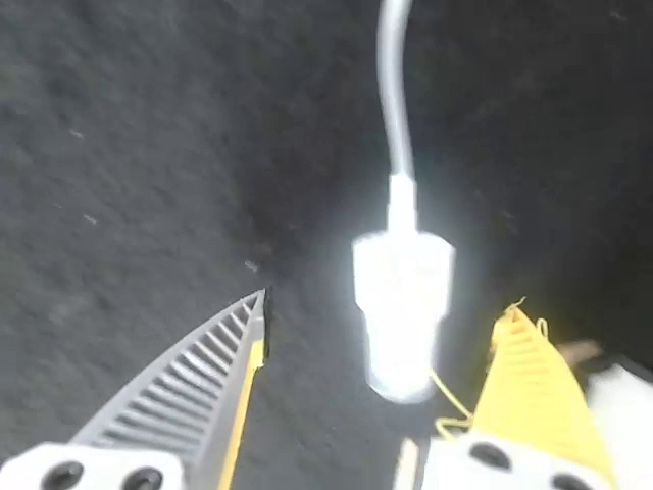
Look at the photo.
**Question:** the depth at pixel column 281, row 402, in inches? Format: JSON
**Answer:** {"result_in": 6.2}

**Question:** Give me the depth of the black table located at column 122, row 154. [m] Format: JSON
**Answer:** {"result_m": 0.127}

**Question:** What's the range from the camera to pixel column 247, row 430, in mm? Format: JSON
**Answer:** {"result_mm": 163}

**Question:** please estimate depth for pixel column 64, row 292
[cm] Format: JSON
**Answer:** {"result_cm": 14.4}

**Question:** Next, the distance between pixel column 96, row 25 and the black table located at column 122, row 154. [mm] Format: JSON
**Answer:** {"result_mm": 32}

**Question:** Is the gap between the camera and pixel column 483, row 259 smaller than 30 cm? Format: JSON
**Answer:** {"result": true}

